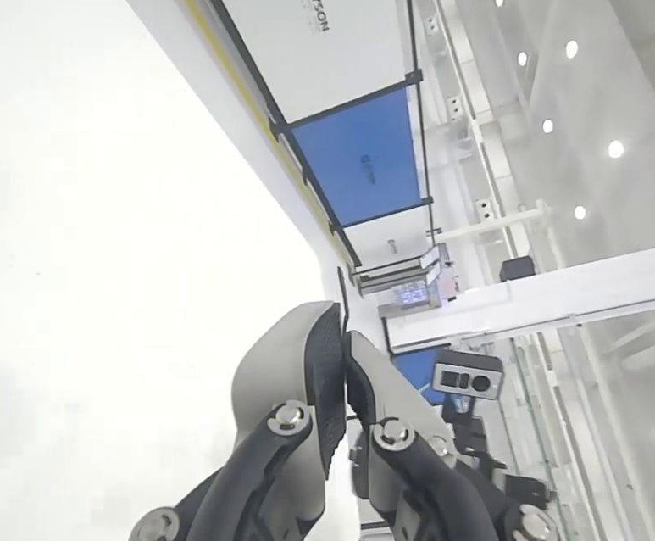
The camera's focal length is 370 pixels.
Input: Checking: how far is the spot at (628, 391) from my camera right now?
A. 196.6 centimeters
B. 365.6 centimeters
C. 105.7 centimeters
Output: B
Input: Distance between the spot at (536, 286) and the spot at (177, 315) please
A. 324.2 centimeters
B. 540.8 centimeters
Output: A
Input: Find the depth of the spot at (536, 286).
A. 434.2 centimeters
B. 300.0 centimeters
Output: B
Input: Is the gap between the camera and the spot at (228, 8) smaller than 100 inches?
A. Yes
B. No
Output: A
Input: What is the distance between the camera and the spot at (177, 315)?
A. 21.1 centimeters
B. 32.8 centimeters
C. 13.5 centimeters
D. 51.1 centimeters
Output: B
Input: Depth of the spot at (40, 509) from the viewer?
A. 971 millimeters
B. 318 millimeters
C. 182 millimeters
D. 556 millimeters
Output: C
